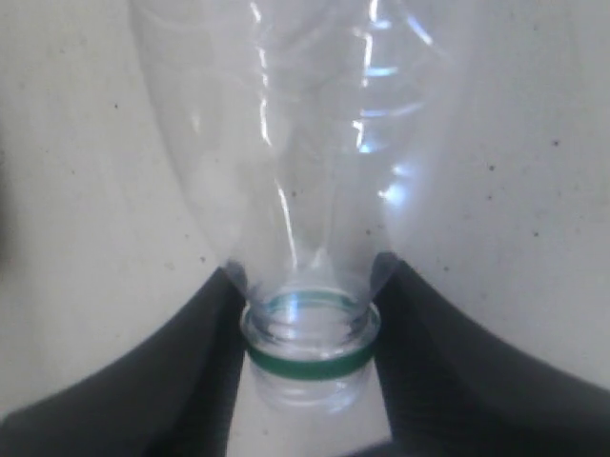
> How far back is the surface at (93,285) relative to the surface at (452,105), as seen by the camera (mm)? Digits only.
65
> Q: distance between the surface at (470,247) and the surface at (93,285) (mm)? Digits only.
138
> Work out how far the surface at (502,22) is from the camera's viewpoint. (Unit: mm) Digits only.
108
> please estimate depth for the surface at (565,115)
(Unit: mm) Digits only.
107
